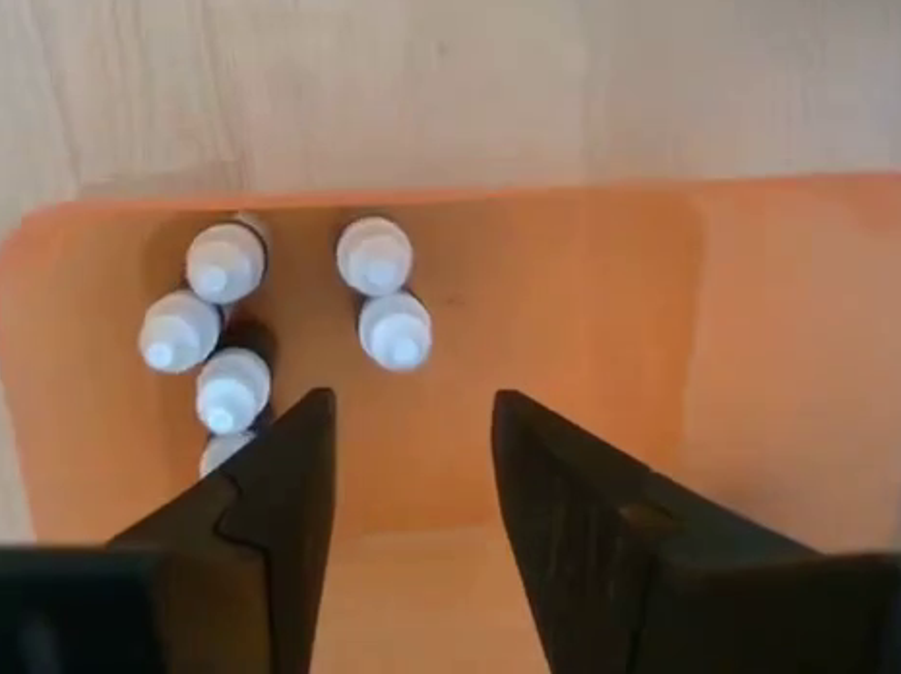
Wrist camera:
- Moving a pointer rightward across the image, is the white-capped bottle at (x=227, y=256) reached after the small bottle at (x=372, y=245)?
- no
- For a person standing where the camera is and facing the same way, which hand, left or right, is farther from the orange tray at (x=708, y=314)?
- left
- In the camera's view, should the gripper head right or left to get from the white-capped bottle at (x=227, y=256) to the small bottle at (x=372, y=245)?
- right
